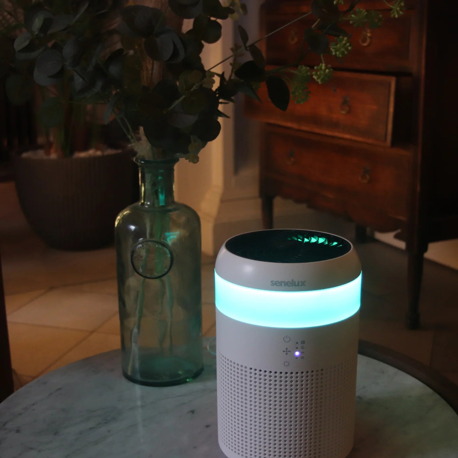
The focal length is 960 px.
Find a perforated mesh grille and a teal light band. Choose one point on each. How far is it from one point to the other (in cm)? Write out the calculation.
Perforated mesh grille: pixel (287, 246), depth ~ 115.3 cm
Teal light band: pixel (287, 305), depth ~ 108.2 cm
Gap across the image ~ 6.5 cm
Depth gap = 115.3 - 108.2 = 7.1 cm
Total distance = sqrt(gap across the image**2 + depth gap**2) = sqrt(6.5**2 + 7.1**2) = 9.6 cm
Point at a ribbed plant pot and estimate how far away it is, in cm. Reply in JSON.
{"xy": [76, 197], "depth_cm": 324.5}
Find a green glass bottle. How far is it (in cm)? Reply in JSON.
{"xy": [159, 283], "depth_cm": 131.1}
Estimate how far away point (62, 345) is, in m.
2.42
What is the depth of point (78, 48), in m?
1.15
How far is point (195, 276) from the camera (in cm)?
132.4
